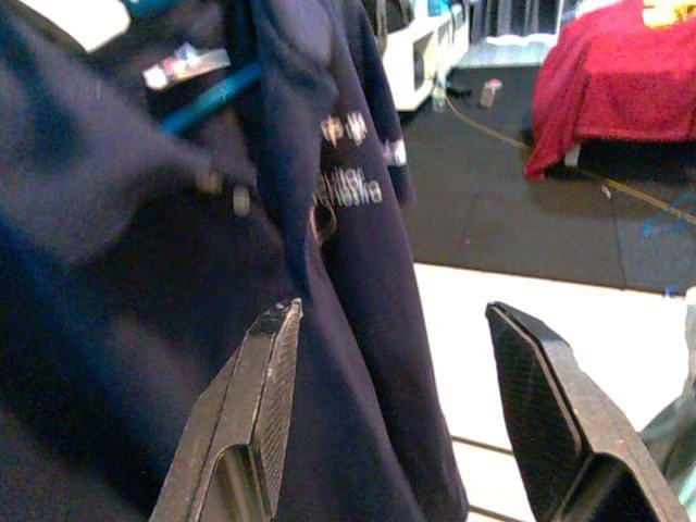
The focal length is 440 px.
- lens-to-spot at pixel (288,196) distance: 20.8 cm
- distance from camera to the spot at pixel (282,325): 9.5 cm
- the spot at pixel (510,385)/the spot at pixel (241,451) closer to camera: the spot at pixel (241,451)
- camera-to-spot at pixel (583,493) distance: 7.1 cm
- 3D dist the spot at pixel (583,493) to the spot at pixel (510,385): 2.9 cm
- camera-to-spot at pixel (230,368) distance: 8.2 cm
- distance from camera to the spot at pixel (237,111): 19.9 cm
